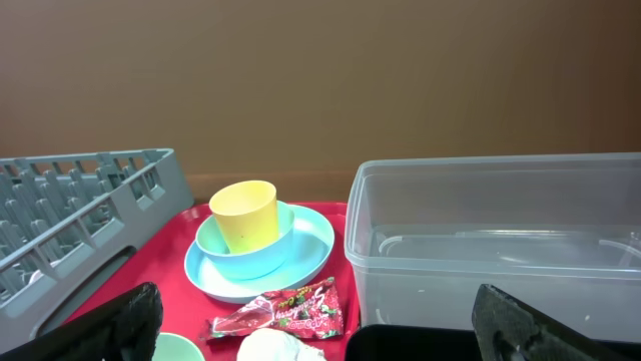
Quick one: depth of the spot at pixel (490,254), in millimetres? Somewhere near 362 millimetres.
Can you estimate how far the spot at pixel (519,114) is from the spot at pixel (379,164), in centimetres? About 32.4 centimetres, straight-line.
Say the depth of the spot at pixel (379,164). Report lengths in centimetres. Depth: 37.7 centimetres.
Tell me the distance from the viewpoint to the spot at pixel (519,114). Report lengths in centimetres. The spot at pixel (519,114) sits about 53.9 centimetres away.
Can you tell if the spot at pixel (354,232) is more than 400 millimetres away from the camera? No
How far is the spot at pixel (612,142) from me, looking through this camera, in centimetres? Maybe 53.1 centimetres.
